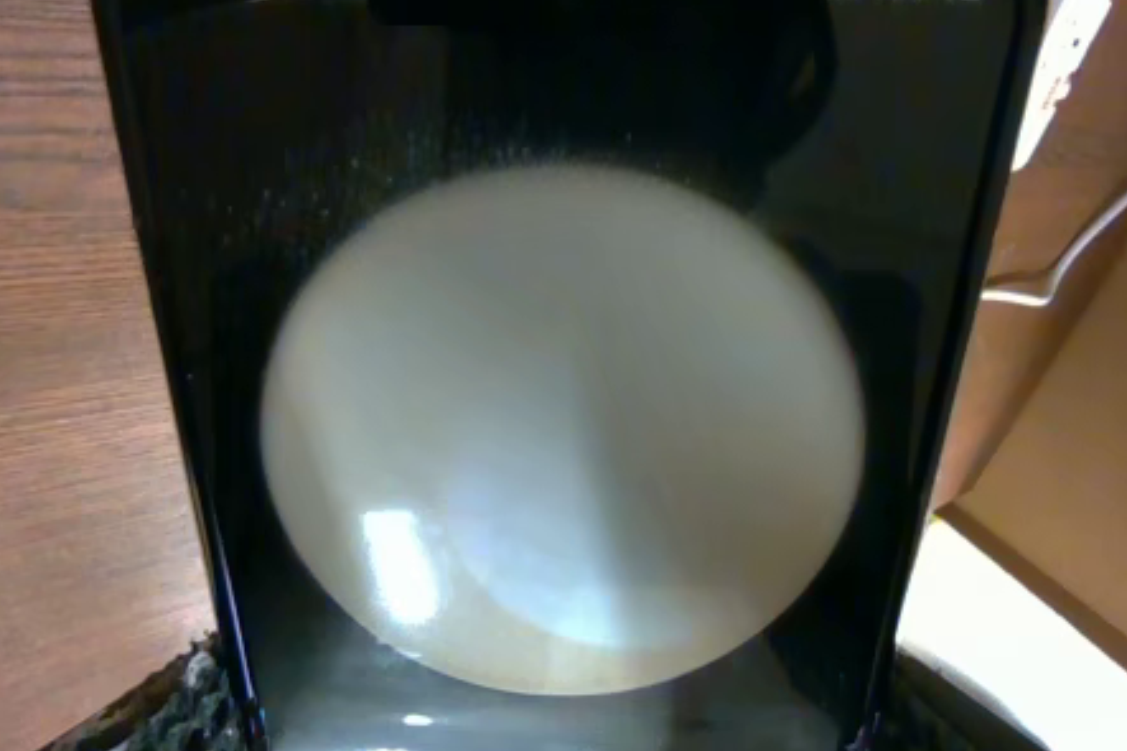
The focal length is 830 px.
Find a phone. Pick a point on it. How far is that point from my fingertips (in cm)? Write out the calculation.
Where the fingertips would meet: pixel (563, 697), depth ≈ 9.5 cm
Phone: pixel (792, 75), depth ≈ 6.3 cm
Forward = object depth - fingertip depth = 6.3 - 9.5 = -3.2 cm
Right of the fingertips ≈ 1.8 cm
Down from the fingertips ≈ -5.9 cm
Total distance = sqrt(forward^2 + right^2 + down^2) = sqrt((-3.2)^2 + 1.8^2 + (-5.9)^2) = 6.9 cm
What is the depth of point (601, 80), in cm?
6.2
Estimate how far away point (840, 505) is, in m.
0.077
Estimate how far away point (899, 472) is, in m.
0.076
